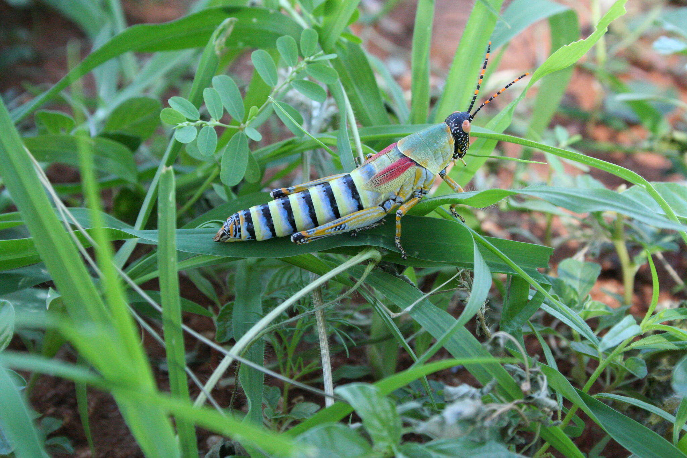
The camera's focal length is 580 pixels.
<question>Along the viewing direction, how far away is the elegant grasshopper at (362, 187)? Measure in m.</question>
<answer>The elegant grasshopper at (362, 187) sits about 0.082 m away.</answer>
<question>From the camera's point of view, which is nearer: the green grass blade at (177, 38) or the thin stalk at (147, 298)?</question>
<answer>The thin stalk, I think.</answer>
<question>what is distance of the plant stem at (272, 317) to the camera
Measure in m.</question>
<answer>0.069 m.</answer>
